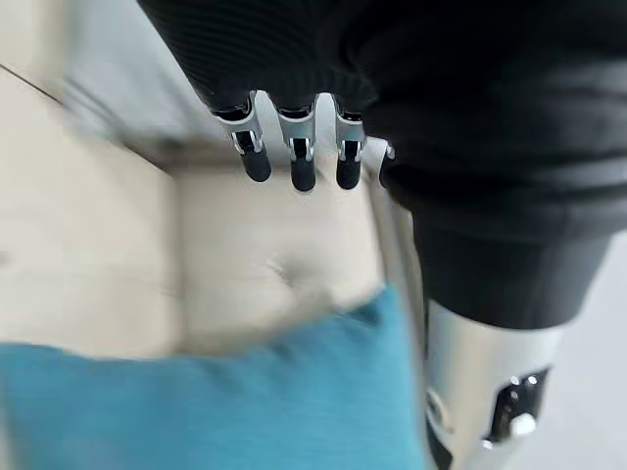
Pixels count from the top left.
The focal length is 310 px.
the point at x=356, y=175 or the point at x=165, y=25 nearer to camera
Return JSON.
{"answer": "point at x=165, y=25"}
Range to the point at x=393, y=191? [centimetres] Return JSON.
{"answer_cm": 6.6}
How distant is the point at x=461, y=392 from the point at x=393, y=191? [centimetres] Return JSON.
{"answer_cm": 5.1}
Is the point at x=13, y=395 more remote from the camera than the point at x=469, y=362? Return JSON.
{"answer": true}
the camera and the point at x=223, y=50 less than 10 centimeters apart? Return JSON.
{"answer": true}
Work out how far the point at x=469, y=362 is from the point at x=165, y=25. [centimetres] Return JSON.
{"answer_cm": 10.2}
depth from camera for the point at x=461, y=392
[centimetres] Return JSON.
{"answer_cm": 7.5}
